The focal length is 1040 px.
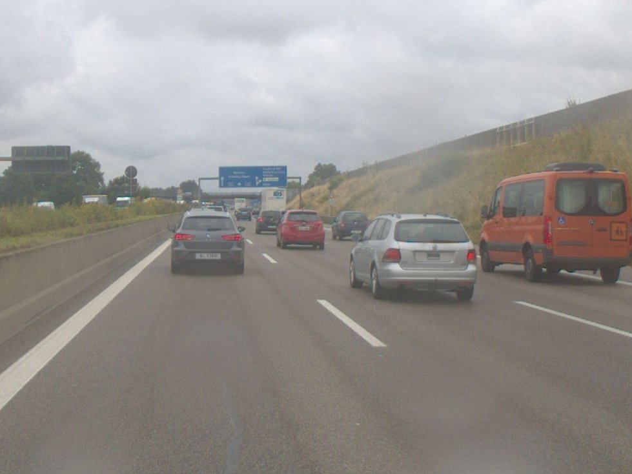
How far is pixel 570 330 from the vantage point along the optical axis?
13966 millimetres

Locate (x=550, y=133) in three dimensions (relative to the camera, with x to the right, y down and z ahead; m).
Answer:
(17.38, -7.33, 79.08)

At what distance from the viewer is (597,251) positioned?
71.2 ft

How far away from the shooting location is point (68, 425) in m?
7.28

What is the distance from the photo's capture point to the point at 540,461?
6.64 meters

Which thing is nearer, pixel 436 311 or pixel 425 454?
pixel 425 454

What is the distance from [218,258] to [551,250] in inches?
272

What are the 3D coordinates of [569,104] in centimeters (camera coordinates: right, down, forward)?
(1791, -898, 7559)

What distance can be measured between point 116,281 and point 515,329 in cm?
972

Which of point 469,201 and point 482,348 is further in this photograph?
point 469,201

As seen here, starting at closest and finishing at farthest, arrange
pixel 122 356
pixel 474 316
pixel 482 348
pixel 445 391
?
pixel 445 391, pixel 122 356, pixel 482 348, pixel 474 316

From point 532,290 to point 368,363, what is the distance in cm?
1074

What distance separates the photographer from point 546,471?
21.0ft

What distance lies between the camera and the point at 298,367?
33.5ft

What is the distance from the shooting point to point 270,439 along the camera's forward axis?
7.03 m

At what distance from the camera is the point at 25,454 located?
20.8 ft

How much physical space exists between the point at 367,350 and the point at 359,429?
4.14m

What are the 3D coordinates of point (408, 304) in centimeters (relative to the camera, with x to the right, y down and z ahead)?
(152, 105, 1739)

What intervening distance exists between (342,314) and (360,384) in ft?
20.2

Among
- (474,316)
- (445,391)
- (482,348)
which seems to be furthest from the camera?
(474,316)

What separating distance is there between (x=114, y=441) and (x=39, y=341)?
16.8ft

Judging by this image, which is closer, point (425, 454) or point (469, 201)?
point (425, 454)

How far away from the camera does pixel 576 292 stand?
20410 mm
